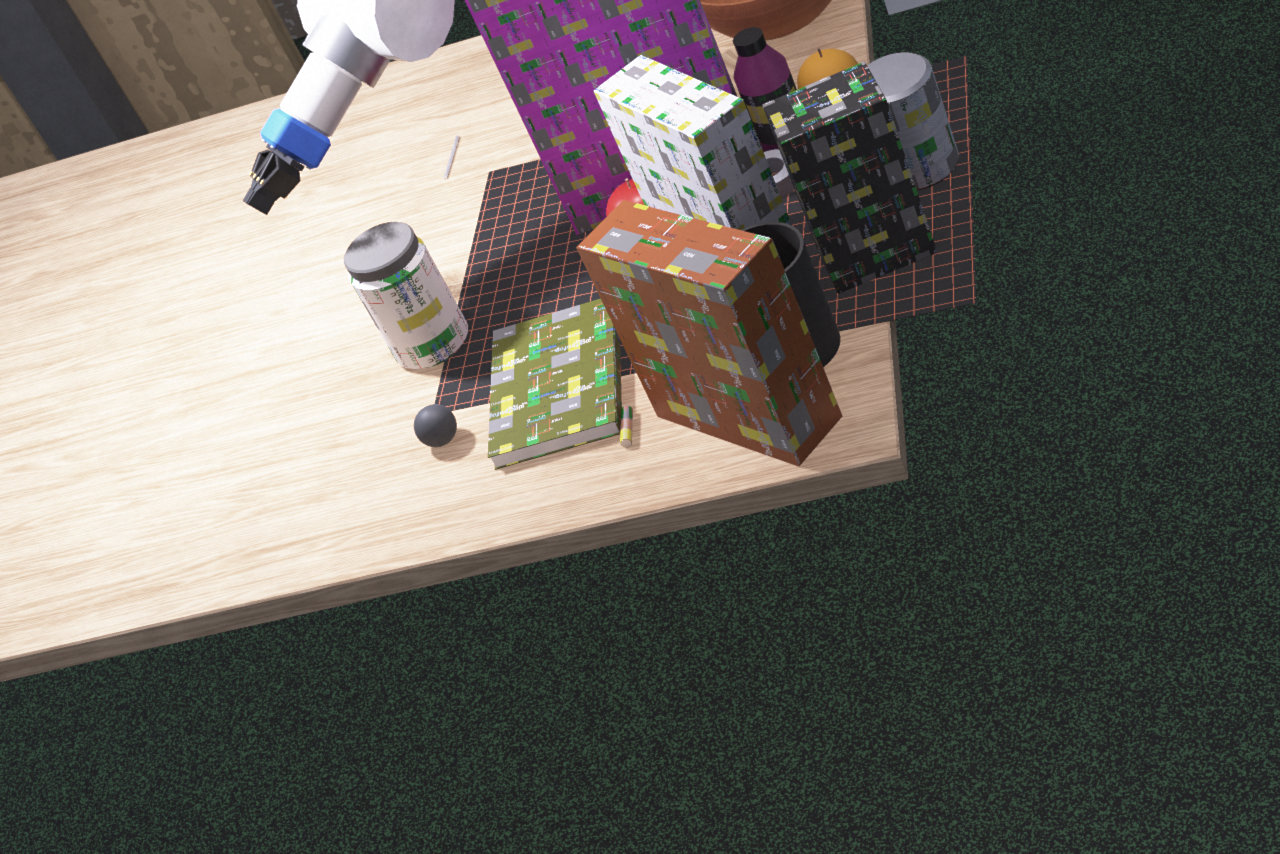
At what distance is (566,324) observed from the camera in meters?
1.951

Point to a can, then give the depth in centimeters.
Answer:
[917,116], 187.9 centimeters

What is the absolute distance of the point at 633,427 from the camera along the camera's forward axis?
1838 mm

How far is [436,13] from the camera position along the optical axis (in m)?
1.935

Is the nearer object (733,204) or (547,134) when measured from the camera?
(733,204)

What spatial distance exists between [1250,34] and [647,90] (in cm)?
175.8

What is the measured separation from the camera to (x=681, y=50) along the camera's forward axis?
1.952m

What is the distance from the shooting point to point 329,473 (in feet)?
6.377

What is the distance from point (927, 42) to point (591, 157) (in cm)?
167.8

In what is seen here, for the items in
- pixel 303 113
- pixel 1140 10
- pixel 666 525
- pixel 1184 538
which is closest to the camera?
pixel 666 525

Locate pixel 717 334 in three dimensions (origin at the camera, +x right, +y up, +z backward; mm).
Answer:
(62, 74, -1657)

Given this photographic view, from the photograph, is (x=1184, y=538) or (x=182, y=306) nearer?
(x=182, y=306)

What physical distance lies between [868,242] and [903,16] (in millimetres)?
1904

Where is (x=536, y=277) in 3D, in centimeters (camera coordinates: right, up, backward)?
(-10.2, 14.8, -205.1)

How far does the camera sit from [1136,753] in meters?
2.383

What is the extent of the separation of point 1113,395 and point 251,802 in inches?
50.94

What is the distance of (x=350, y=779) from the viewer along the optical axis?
279.0 cm

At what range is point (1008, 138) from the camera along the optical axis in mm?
3288

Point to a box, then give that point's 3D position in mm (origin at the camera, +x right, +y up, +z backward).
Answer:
(690, 146), at (43, 238, -1760)
